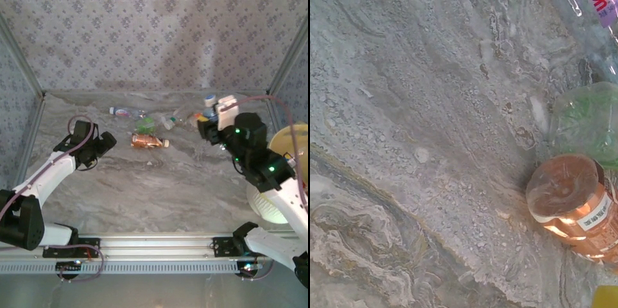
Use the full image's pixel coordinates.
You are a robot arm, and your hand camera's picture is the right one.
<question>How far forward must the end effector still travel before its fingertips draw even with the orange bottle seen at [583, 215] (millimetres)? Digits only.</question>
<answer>104</answer>
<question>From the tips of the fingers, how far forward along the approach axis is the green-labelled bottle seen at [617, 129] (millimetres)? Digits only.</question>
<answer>145</answer>
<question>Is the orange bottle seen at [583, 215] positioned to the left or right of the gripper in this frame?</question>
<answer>right</answer>
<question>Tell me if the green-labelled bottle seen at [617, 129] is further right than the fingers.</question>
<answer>Yes</answer>
